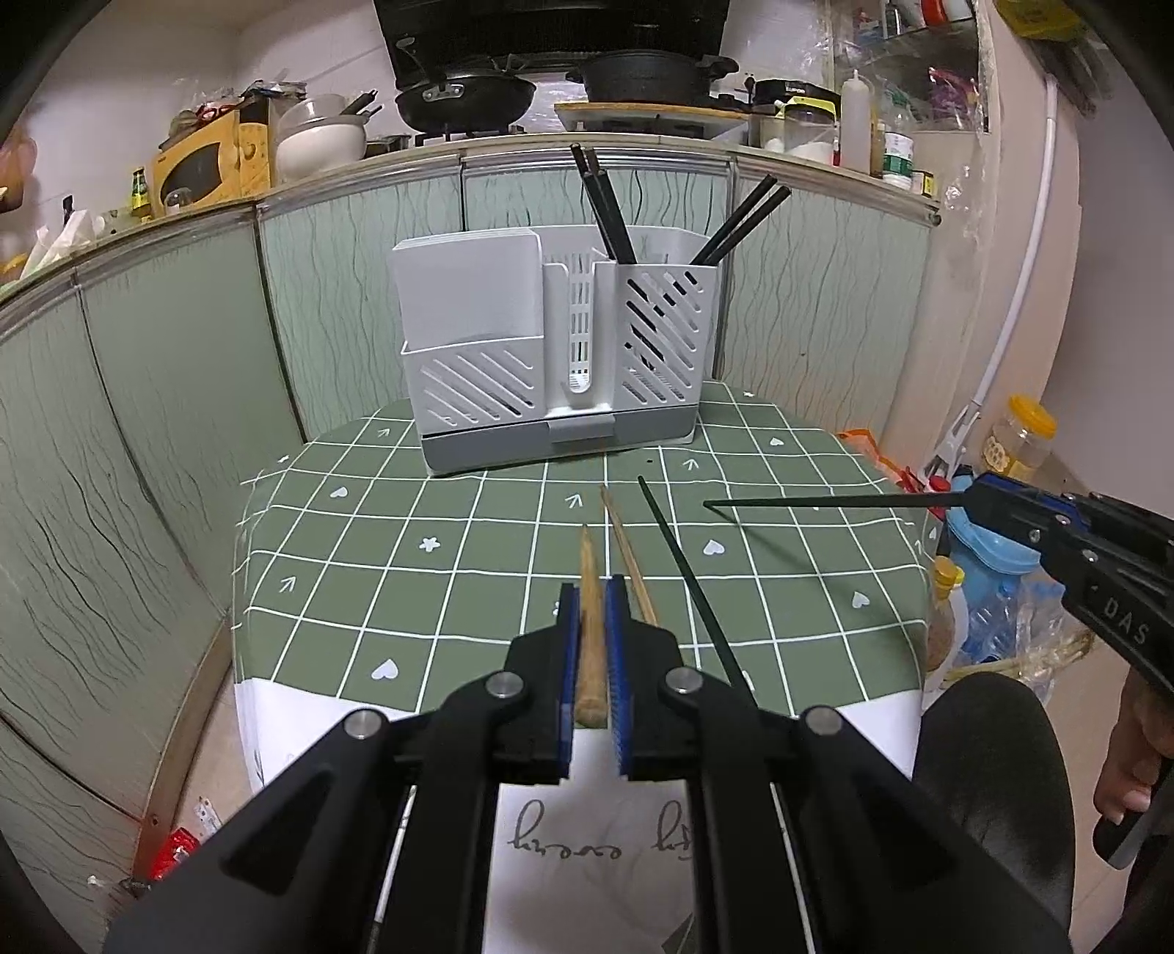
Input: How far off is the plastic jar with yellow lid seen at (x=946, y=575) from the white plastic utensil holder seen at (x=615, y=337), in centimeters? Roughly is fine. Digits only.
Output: 49
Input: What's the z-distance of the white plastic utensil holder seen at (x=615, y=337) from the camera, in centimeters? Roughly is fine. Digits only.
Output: 33
